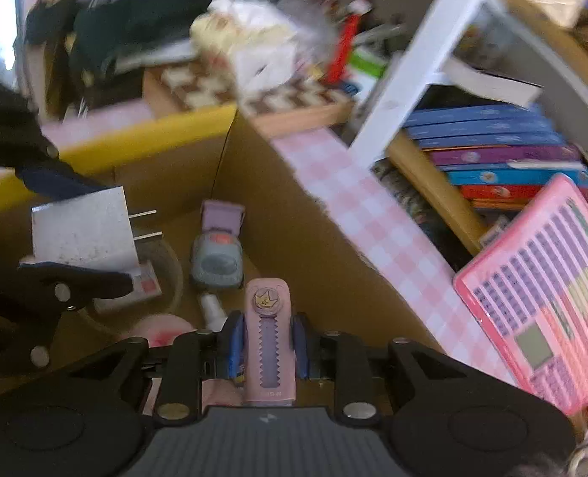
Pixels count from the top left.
Is the small white bottle located at (212, 311) more in the foreground than the pink checked tablecloth located at (366, 213)?
Yes.

Is the spot at (381, 210) more in the foreground than the charger located at (84, 232)?
No.

Is the spot at (441, 169) more in the foreground than the small grey toy car located at (216, 261)?
No.

Is the box located at (107, 149) more in the foreground than the slim pink utility knife located at (267, 340)?
No.

Is the spot at (284, 15) more in the foreground than the spot at (364, 470)?
No.

Is the spot at (411, 277) more in the foreground than the spot at (258, 362)?
No.

How far away from the viewer does the spot at (188, 271) sit? Answer in a sentence.
Seen from the camera, the spot at (188, 271) lies at a depth of 10.2 in.

How long would a straight line from the small white bottle located at (212, 311) to the charger located at (84, 232) be? Answer in a sentence.
The distance of the small white bottle located at (212, 311) from the charger located at (84, 232) is about 4.9 in.

